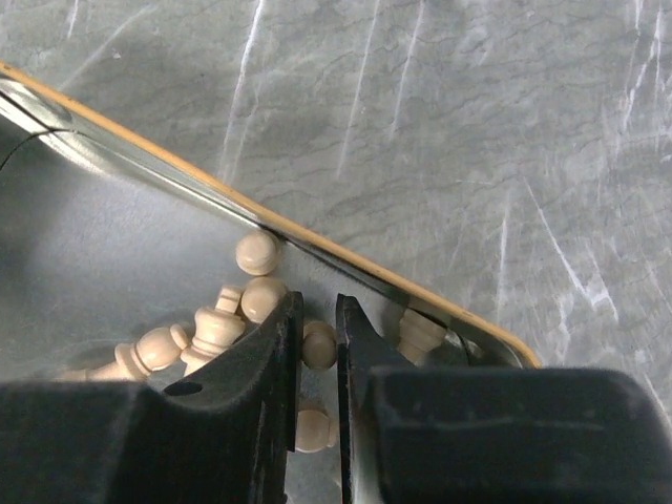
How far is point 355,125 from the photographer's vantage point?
6.97 inches

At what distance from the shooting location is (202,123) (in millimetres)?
170

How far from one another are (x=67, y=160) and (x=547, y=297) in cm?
18.6

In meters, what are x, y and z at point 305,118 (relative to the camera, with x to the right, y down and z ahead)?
(-0.012, -0.051, 0.175)

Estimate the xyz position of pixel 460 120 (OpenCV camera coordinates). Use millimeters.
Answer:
(50, -53, 182)

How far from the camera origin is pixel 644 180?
19.0 centimetres

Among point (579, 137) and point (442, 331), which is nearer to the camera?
point (442, 331)

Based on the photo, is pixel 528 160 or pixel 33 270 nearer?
pixel 33 270

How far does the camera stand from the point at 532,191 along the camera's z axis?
0.183 meters

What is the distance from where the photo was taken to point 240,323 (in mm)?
149

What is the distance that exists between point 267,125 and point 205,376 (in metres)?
0.113

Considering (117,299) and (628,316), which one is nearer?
(117,299)

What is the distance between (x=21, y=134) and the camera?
15.2 centimetres

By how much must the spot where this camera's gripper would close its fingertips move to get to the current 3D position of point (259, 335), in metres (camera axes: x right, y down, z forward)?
(-0.014, 0.002, -0.041)

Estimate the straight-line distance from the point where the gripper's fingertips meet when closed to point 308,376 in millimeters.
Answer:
31

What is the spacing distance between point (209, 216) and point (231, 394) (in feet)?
0.332

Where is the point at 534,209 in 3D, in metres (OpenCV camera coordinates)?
(0.080, -0.017, 0.183)

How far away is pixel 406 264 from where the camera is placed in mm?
174

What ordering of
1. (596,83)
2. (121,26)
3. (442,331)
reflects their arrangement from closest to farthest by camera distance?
(442,331) < (121,26) < (596,83)

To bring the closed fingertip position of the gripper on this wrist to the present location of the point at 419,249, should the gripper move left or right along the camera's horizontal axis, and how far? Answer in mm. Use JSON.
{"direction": "right", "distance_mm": 37}

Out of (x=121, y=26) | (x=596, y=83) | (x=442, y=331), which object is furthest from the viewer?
(x=596, y=83)

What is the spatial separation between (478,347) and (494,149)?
8.0 centimetres

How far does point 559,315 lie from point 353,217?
91mm

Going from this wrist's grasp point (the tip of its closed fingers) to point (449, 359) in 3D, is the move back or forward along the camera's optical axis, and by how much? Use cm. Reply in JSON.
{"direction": "forward", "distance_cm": 1.9}

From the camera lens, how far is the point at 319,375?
0.164 m

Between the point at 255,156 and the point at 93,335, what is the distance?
0.084 metres

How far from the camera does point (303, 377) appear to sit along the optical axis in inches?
6.43
